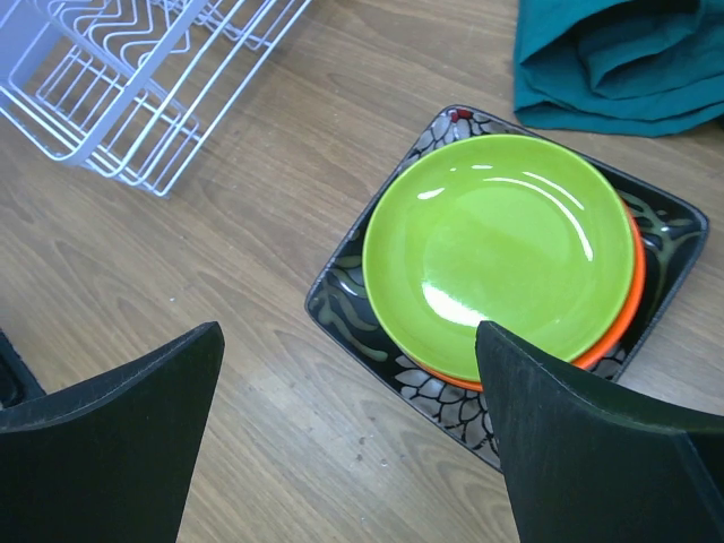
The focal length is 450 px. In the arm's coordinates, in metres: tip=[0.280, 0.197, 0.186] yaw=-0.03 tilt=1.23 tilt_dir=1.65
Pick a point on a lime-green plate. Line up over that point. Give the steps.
Lime-green plate: pixel (501, 229)
Going straight down, the gripper lands at: (429, 379)
Error right in the image ≈ 0.055 m
Error up in the image ≈ 0.084 m
Image right, in the arm's axes = (cos(yaw), sin(yaw)) = (cos(-0.03), sin(-0.03)) = (1.000, -0.030)
Image up, in the arm's axes = (-sin(yaw), cos(yaw)) = (0.030, 1.000)
Move = error right × image right + error up × image up = 0.055 × (1.000, -0.030) + 0.084 × (0.030, 1.000) = (0.058, 0.082) m
Target = tip + move = (0.280, 0.197) + (0.058, 0.082) = (0.338, 0.279) m
Distance to move = √(0.058² + 0.082²) = 0.100 m
Lined up already (within 0.02 m)? 0.100 ≥ 0.02, so no
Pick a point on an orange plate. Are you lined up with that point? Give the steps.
Orange plate: pixel (614, 333)
Going straight down, the gripper lands at: (429, 379)
Error right in the image ≈ 0.104 m
Error up in the image ≈ 0.014 m
Image right, in the arm's axes = (cos(yaw), sin(yaw)) = (cos(-0.03), sin(-0.03)) = (1.000, -0.030)
Image up, in the arm's axes = (-sin(yaw), cos(yaw)) = (0.030, 1.000)
Move = error right × image right + error up × image up = 0.104 × (1.000, -0.030) + 0.014 × (0.030, 1.000) = (0.104, 0.011) m
Target = tip + move = (0.280, 0.197) + (0.104, 0.011) = (0.384, 0.208) m
Distance to move = √(0.104² + 0.011²) = 0.105 m
Lined up (within 0.02 m)? 0.105 ≥ 0.02, so no
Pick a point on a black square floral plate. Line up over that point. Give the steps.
Black square floral plate: pixel (674, 229)
Going straight down, the gripper lands at: (429, 379)
Error right in the image ≈ 0.152 m
Error up in the image ≈ 0.078 m
Image right, in the arm's axes = (cos(yaw), sin(yaw)) = (cos(-0.03), sin(-0.03)) = (1.000, -0.030)
Image up, in the arm's axes = (-sin(yaw), cos(yaw)) = (0.030, 1.000)
Move = error right × image right + error up × image up = 0.152 × (1.000, -0.030) + 0.078 × (0.030, 1.000) = (0.154, 0.073) m
Target = tip + move = (0.280, 0.197) + (0.154, 0.073) = (0.434, 0.270) m
Distance to move = √(0.154² + 0.073²) = 0.170 m
Lined up already (within 0.02 m)? 0.170 ≥ 0.02, so no
